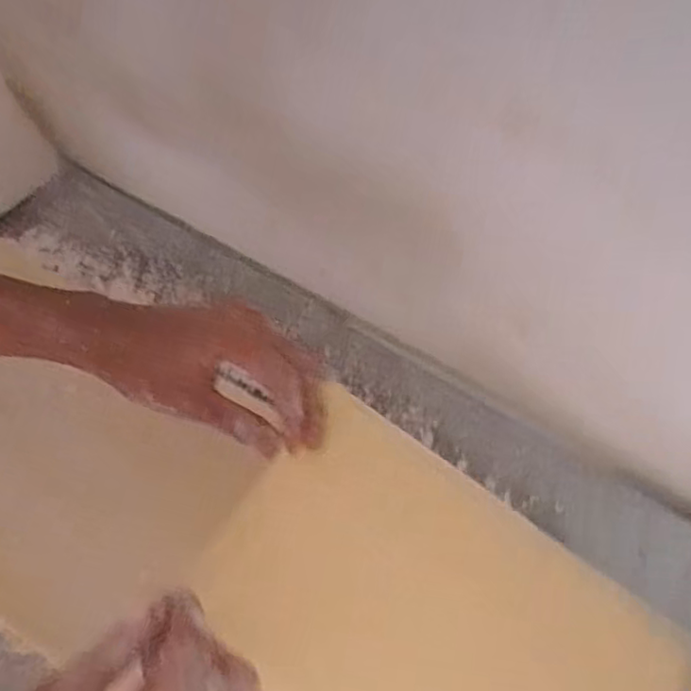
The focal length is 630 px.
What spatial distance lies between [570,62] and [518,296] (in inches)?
8.44

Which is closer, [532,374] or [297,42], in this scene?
[297,42]

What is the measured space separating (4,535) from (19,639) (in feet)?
0.246

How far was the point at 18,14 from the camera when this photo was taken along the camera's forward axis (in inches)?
19.45

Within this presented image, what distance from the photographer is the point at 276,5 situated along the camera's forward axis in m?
0.329

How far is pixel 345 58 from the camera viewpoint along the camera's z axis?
1.073 feet

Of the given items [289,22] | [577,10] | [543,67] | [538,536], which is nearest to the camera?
[577,10]

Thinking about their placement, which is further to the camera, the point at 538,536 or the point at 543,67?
the point at 538,536

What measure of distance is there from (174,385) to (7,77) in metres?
0.368

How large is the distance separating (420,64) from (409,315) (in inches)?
10.17

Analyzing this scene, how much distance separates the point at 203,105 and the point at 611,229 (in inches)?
11.76

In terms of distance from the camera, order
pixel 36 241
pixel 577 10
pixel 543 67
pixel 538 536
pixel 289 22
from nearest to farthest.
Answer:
1. pixel 577 10
2. pixel 543 67
3. pixel 289 22
4. pixel 538 536
5. pixel 36 241

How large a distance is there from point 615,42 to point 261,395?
0.246 meters

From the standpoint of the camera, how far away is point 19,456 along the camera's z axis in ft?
1.615

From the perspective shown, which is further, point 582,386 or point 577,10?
point 582,386

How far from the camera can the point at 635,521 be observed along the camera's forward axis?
485 millimetres

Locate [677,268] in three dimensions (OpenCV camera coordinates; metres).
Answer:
(0.220, -0.051, 0.402)

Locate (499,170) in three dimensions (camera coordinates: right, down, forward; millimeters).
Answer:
(88, -98, 350)

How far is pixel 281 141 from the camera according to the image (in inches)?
17.69

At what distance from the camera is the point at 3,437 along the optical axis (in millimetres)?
500

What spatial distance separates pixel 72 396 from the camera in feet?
1.638

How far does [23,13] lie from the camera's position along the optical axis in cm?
49.2

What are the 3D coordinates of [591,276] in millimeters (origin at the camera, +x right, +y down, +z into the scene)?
(169, -47, 419)
